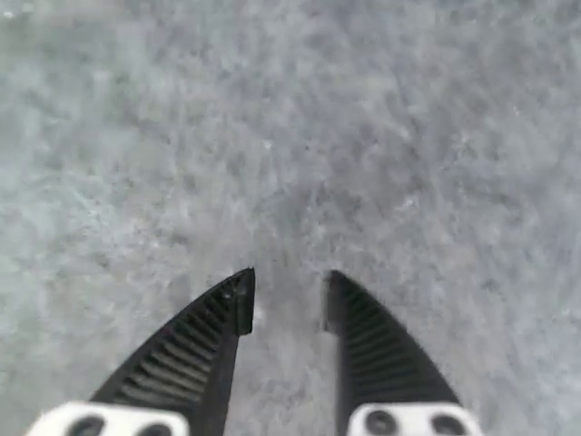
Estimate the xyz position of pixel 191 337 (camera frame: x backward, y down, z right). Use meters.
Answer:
(-0.100, 0.029, -0.023)

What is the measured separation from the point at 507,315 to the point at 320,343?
68mm

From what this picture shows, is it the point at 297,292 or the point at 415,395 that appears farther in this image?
the point at 297,292

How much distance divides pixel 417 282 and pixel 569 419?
3.66 inches

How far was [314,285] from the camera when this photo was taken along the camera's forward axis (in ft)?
0.470

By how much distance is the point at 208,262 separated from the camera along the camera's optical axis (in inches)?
5.47

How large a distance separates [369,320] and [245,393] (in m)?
0.070

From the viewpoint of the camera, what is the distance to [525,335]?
0.152 metres

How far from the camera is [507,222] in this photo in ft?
0.457

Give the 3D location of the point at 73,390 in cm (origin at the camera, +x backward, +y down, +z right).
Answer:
(-15.1, 6.4, -7.8)

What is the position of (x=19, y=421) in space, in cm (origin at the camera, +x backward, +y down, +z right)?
(-15.4, 7.7, -10.1)

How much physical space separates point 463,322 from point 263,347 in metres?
0.073

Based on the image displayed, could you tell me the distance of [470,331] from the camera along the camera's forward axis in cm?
15.1

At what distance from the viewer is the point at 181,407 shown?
80mm

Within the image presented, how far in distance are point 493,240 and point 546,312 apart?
3.7 cm

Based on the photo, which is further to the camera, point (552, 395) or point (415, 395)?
point (552, 395)

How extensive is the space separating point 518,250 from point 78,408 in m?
0.138

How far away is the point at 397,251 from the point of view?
0.141 m

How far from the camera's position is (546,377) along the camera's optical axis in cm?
15.8

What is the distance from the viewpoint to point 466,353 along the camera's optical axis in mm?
154
